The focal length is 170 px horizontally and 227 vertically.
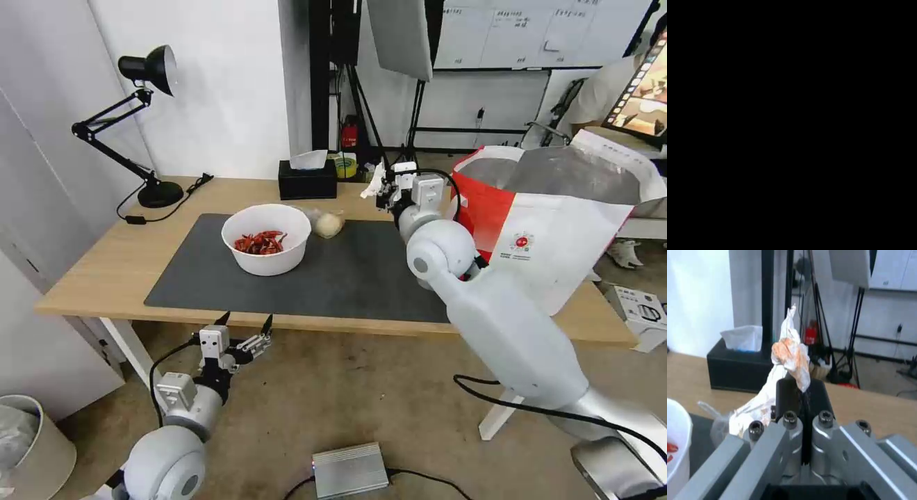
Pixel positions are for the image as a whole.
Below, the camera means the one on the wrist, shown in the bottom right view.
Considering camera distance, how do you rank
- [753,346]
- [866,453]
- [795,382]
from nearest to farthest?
[866,453]
[795,382]
[753,346]

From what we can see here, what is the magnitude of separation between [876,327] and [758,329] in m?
2.628

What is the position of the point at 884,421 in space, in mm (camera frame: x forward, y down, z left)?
(530, 107, -278)

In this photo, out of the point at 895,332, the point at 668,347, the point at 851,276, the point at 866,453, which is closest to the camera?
the point at 866,453

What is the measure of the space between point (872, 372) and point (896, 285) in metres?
0.915

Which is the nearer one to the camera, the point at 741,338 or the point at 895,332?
the point at 741,338

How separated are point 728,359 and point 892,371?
275.6 cm

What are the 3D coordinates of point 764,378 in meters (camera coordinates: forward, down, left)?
(0.536, 0.008, 0.086)

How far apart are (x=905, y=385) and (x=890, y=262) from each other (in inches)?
48.45

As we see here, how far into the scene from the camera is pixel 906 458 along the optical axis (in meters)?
0.072

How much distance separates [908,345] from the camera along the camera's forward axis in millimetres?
2684

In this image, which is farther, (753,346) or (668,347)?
(668,347)

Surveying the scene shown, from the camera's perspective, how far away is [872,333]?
108.08 inches

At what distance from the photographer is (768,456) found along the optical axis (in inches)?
2.67

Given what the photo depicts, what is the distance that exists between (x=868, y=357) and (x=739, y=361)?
9.153ft

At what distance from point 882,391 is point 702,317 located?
88.40 inches

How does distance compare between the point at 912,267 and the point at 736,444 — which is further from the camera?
the point at 912,267

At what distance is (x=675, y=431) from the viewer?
0.358m

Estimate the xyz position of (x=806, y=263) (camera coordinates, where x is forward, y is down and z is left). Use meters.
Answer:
(2.373, -1.153, -0.191)

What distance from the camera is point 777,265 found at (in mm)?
1146

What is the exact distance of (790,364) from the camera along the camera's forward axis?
123 millimetres

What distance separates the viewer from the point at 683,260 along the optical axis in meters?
0.577

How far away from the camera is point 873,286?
7.761 ft
